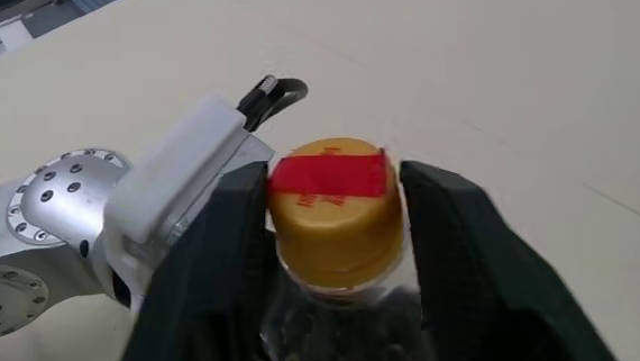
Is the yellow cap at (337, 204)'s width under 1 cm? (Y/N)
N
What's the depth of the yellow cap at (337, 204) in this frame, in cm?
Around 8.8 cm.
